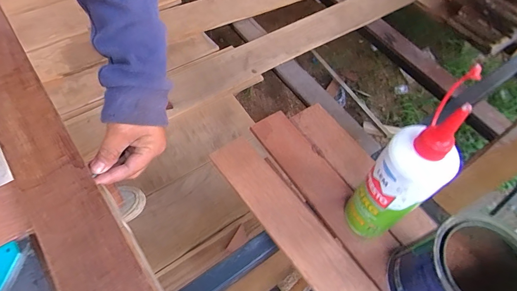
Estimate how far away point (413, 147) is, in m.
0.319
